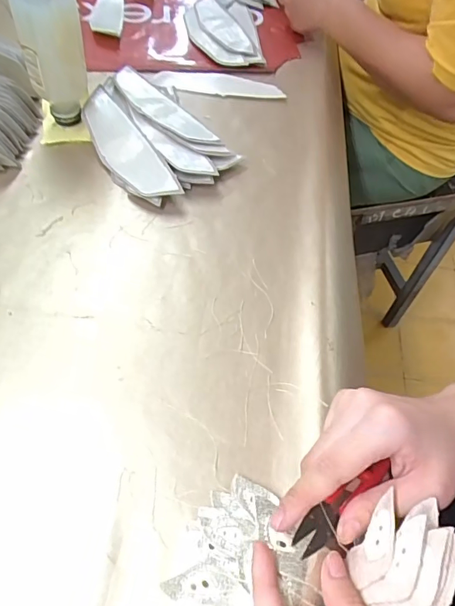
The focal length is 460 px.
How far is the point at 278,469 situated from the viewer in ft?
1.094

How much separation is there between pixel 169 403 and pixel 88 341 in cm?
8.7

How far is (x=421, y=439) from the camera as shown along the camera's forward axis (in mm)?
255

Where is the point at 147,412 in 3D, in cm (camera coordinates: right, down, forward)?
(-6.0, 8.3, 35.0)

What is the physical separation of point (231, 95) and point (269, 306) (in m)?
0.317

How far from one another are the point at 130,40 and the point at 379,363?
0.911m

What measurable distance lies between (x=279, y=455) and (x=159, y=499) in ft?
0.296

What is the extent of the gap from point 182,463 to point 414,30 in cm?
64.6

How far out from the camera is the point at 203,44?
64.5cm

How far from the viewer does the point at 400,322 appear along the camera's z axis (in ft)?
4.105

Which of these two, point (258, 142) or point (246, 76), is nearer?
point (258, 142)

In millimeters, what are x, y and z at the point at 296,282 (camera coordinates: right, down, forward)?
(64, -19, 431)

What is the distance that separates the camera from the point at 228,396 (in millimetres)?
365

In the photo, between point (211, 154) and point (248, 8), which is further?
point (248, 8)

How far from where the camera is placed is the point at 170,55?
63.7cm

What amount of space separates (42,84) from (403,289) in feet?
3.135

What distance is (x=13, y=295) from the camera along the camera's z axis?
0.401 m

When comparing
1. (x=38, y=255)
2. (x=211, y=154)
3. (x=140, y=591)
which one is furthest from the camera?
(x=211, y=154)

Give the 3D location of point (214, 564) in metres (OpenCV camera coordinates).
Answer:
(-0.008, 0.157, 0.279)

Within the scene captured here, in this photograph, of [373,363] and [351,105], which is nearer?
[351,105]

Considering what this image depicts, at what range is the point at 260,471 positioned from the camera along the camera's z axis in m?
0.334

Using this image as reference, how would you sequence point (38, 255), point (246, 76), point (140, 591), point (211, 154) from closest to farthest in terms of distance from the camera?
point (140, 591)
point (38, 255)
point (211, 154)
point (246, 76)

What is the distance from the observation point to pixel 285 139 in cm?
53.4
